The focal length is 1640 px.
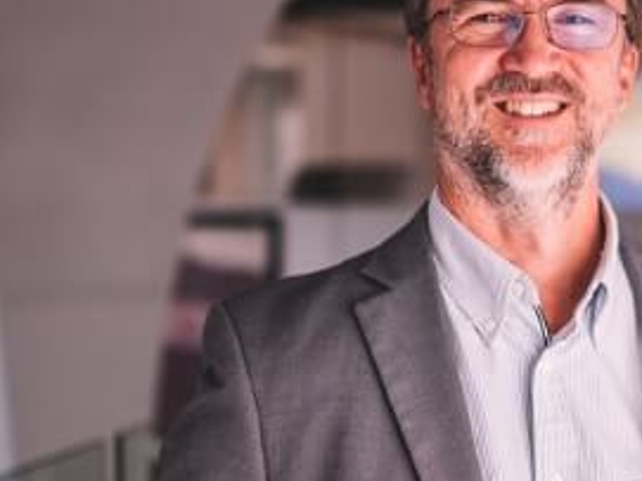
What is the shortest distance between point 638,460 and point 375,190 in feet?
41.0

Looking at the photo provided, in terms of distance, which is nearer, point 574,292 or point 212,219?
point 574,292

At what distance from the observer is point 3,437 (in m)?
6.48

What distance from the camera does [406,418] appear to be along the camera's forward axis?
158cm

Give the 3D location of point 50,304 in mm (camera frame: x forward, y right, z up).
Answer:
(6415, -1015, -246)

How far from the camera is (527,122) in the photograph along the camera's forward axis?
1.59 meters

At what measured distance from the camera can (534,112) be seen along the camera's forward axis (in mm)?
1594

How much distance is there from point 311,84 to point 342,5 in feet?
21.8

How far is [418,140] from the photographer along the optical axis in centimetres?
1957

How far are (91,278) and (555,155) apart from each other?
4.98 meters

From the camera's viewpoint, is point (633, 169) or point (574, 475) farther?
point (633, 169)

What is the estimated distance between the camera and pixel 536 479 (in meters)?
1.58

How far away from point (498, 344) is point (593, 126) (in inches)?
9.5

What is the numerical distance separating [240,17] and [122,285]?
114cm

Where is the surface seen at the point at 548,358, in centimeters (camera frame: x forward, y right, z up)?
(161, 22, -12)

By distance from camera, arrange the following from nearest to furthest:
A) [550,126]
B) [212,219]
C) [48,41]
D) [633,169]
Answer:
[550,126], [48,41], [212,219], [633,169]

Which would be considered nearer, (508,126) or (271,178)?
(508,126)

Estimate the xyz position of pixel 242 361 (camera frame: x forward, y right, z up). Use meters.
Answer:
(1.60, -0.07, -0.12)

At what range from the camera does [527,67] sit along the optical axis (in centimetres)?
159

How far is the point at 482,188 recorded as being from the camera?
1633 millimetres

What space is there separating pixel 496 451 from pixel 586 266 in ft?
0.77

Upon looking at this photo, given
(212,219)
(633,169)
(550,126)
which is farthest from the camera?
(633,169)

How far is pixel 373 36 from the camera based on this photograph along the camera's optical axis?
59.1 ft
